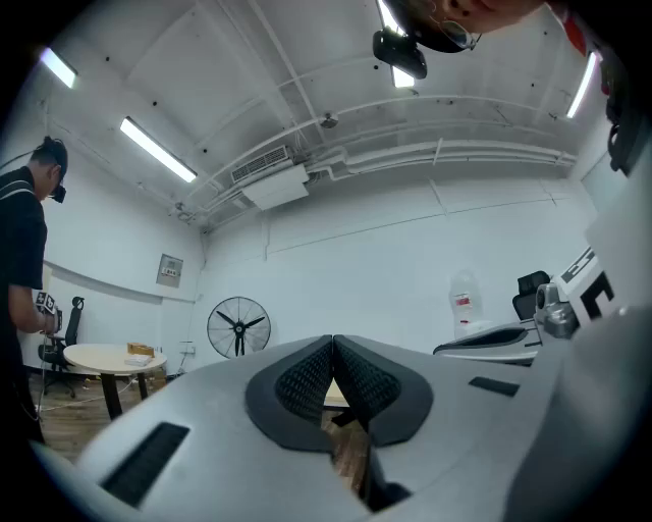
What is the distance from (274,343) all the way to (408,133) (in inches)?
126.57

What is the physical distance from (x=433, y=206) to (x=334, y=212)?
1327 millimetres

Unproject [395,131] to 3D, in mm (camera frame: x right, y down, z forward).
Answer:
(832, -1638, 1510)

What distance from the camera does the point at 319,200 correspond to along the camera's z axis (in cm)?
227.5

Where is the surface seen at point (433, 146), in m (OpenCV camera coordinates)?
(1.181, -1.308, 1.314)

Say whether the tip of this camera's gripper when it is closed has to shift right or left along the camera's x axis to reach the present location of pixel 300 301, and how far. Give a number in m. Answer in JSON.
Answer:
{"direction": "left", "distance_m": 0.375}

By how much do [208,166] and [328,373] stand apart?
297.7cm

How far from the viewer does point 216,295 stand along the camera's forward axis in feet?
7.681

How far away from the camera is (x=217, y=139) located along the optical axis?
1.489 metres

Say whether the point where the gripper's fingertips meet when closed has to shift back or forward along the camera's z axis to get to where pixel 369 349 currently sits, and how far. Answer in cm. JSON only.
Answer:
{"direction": "back", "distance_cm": 2.7}

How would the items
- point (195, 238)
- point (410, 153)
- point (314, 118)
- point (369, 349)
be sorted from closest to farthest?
1. point (369, 349)
2. point (314, 118)
3. point (410, 153)
4. point (195, 238)

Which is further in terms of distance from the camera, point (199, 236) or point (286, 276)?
point (199, 236)

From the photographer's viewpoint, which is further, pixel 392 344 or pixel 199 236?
pixel 199 236

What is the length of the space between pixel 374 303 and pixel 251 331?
1514 mm

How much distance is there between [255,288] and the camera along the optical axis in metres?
2.131

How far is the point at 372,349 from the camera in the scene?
82 millimetres

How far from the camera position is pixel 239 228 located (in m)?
2.662

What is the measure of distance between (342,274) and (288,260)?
31.37 inches

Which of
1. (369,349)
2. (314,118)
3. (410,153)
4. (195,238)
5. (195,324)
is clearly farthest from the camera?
(195,238)

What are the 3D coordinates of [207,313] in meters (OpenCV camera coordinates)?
(-2.229, 0.960, 2.299)

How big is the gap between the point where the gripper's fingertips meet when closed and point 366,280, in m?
1.646

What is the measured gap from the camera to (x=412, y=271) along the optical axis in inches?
61.82

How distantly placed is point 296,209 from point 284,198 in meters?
0.284

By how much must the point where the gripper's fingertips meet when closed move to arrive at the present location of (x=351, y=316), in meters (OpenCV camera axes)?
(0.237, 0.556, 1.513)

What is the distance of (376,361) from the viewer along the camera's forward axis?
2.72 inches

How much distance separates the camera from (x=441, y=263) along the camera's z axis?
148.8cm

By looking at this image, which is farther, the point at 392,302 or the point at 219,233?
the point at 219,233
